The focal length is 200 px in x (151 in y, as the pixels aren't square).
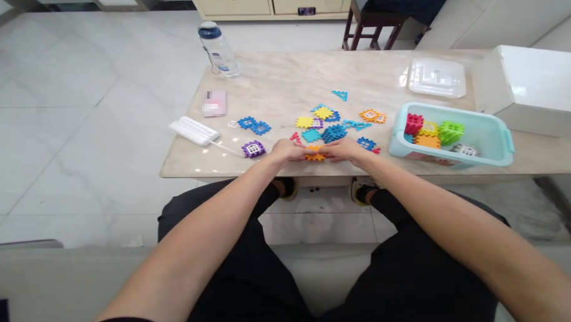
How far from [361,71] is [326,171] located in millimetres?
549

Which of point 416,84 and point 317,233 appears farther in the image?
point 317,233

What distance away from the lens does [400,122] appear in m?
0.440

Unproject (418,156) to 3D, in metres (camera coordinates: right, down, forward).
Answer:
(0.350, -0.015, 0.490)

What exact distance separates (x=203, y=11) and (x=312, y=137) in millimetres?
1779

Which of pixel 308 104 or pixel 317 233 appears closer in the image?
pixel 308 104

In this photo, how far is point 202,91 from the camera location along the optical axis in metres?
0.699

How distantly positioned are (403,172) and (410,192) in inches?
1.78

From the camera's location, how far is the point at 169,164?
605 mm

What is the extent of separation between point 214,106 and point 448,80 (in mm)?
835

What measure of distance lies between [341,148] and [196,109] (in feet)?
1.664

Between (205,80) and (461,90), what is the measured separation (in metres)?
0.922

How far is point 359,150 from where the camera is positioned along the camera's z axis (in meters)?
0.394

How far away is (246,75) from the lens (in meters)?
0.712

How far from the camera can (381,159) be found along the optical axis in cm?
35.4

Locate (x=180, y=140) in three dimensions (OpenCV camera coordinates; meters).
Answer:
(-0.310, -0.086, 0.619)

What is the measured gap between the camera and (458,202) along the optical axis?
0.254 metres

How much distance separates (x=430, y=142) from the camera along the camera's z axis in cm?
47.7

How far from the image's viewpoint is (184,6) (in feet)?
5.416

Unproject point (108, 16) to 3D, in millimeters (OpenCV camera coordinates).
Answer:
(-1661, -1803, 1741)
